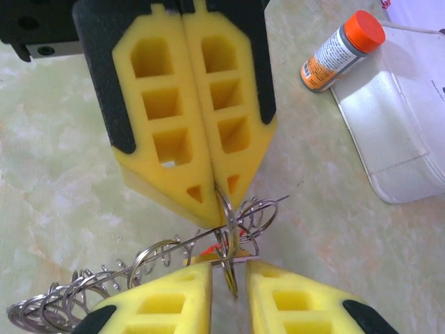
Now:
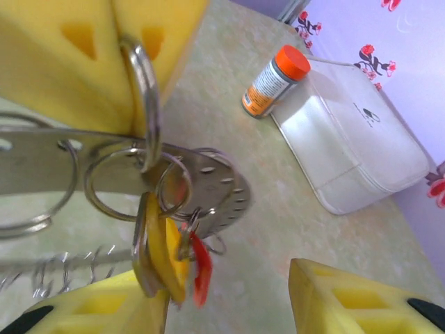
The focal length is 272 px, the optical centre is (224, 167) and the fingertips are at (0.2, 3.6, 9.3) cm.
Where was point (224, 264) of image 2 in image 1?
[265, 240]
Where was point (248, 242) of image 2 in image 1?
[291, 222]
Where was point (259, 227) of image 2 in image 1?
[303, 208]
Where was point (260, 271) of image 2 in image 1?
[300, 251]
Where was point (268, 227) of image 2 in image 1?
[313, 208]
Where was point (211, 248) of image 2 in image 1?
[253, 225]
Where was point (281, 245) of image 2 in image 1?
[324, 228]
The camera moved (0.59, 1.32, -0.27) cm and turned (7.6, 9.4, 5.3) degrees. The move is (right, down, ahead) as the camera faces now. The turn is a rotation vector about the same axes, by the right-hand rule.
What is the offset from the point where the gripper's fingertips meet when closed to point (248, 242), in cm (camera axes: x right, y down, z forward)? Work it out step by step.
Match in image 1: (291, 222)
Lens distortion: small
With the camera's turn undone = (291, 222) rotated by (-7.6, -9.4, -5.3) degrees = (253, 254)
Parallax in y = 254 − 242 = 12 px
Pixels from centre = 254 − 167 = 87 px
Depth = (focal length × move down − pixels from centre × move ahead) ÷ parallax = (272 × 1.32 − 87 × (-0.27)) ÷ 12 = (359.04 − (-23.49)) ÷ 12 = 382.53 ÷ 12 = 31.9 cm
Right of the camera = (x − centre x) × depth ÷ focal length = (248 − 224) × 31.9 ÷ 272 = 2.8 cm
Down from the camera = (y − centre y) × depth ÷ focal length = (242 − 167) × 31.9 ÷ 272 = 8.8 cm
Offset = (right, down, depth) − fingertips = (2.8, 8.8, 31.9) − (0.2, 3.6, 9.3) = (2.6, 5.2, 22.6) cm
If I closed now, would that point be between the fingertips? no
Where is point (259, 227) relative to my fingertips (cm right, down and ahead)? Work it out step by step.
Match in image 1: (303, 208)
Lens distortion: small
With the camera's turn undone = (303, 208) rotated by (-7.6, -9.4, -5.3) degrees = (263, 238)
Parallax in y = 238 − 227 = 11 px
Pixels from centre = 238 − 167 = 71 px
Depth = (focal length × move down − pixels from centre × move ahead) ÷ parallax = (272 × 1.32 − 71 × (-0.27)) ÷ 11 = (359.04 − (-19.17)) ÷ 11 = 378.21 ÷ 11 = 34.4 cm
Right of the camera = (x − centre x) × depth ÷ focal length = (259 − 224) × 34.4 ÷ 272 = 4.4 cm
Down from the camera = (y − centre y) × depth ÷ focal length = (227 − 167) × 34.4 ÷ 272 = 7.6 cm
Offset = (right, down, depth) − fingertips = (4.4, 7.6, 34.4) − (0.2, 3.6, 9.3) = (4.2, 4.0, 25.1) cm
If I closed now, would that point be between the fingertips? no
